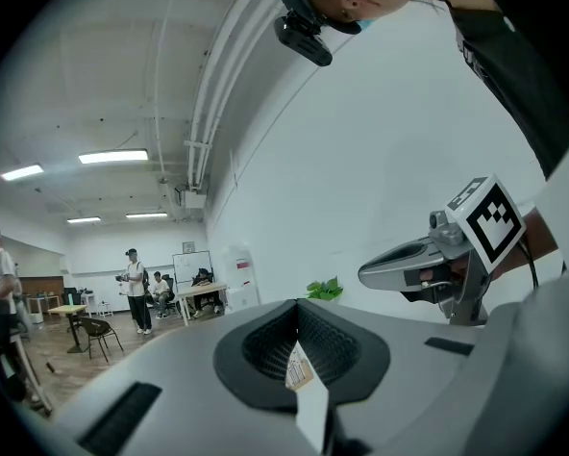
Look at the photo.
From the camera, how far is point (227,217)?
Approximately 228 cm
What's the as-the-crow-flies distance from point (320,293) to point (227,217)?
Approximately 205 cm
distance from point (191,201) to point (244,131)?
Approximately 240 cm
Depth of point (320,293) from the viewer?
Approximately 60 cm
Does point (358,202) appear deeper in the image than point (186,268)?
No
